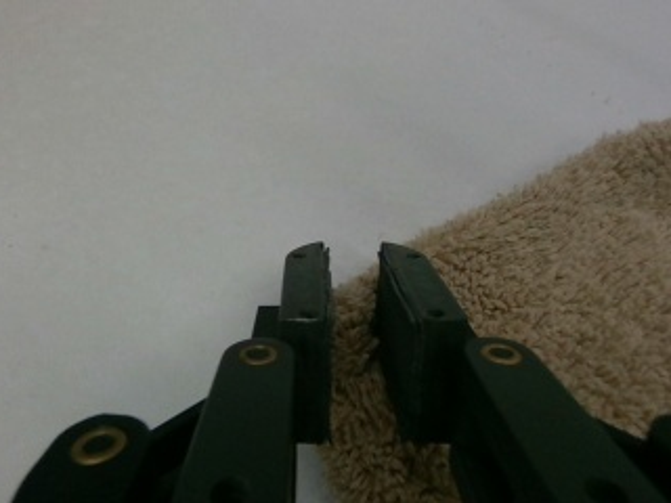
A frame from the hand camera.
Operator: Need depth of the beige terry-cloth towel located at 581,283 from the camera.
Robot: Depth: 9.6cm.
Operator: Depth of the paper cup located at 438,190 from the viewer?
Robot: The camera can't see the paper cup from here.
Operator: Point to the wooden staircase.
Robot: No wooden staircase in view, so I can't say.
